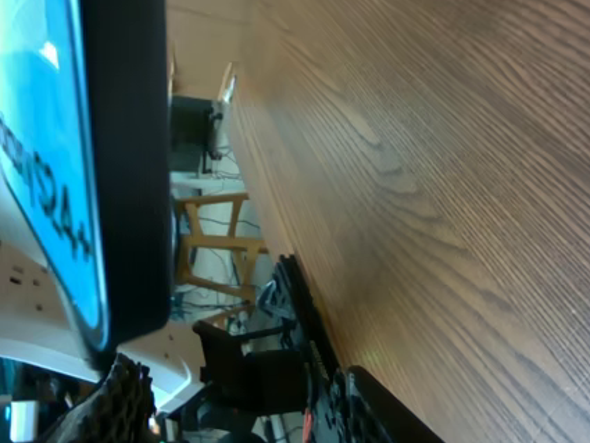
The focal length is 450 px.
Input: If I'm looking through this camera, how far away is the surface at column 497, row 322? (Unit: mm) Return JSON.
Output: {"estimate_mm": 295}
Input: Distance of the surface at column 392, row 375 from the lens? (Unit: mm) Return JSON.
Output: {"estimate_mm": 385}
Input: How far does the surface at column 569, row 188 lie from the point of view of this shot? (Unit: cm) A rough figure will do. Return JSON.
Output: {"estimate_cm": 26}
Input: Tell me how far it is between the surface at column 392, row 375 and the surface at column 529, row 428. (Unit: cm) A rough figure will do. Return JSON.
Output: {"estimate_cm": 13}
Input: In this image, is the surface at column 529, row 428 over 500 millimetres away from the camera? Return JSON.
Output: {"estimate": false}
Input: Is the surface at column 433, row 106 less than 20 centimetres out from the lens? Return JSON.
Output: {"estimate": false}
